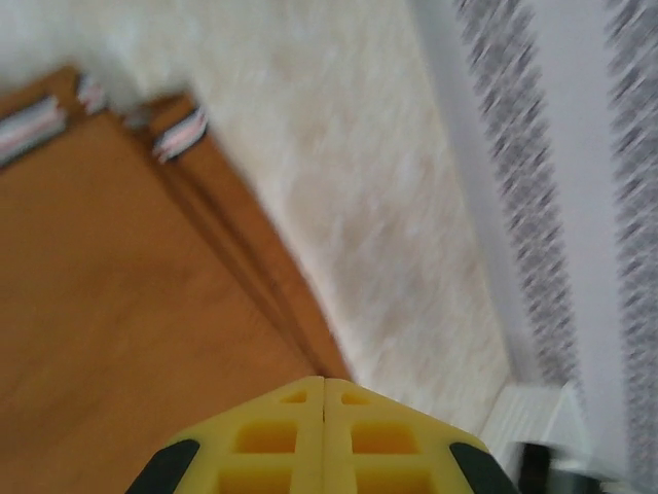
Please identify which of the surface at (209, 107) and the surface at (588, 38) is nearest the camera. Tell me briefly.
The surface at (209, 107) is closer to the camera.
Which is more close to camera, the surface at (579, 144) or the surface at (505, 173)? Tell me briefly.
It's the surface at (579, 144).
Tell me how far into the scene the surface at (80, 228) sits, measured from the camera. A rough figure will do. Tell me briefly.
Depth: 0.22 metres.
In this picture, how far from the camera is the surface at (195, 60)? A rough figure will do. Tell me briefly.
0.29 metres, roughly.
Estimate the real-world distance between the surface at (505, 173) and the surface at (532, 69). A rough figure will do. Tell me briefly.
About 0.14 metres, straight-line.
